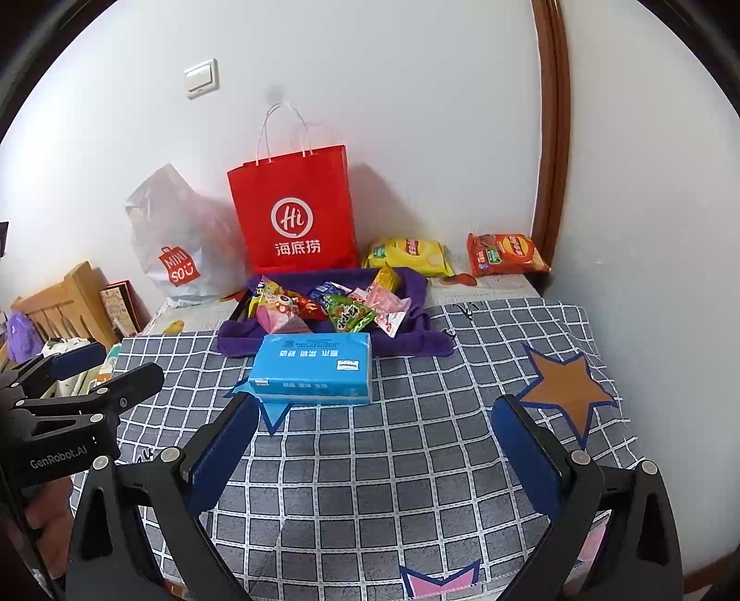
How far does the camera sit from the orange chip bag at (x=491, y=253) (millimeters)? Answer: 592 millimeters
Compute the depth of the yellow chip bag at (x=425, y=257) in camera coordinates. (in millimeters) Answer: 590 millimeters
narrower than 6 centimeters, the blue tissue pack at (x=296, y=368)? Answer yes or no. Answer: No
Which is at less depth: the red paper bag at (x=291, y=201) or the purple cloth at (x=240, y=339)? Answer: The purple cloth
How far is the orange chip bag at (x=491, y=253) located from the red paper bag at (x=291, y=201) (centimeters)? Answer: 43.7 centimeters
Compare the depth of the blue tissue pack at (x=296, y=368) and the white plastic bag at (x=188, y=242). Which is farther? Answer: The white plastic bag
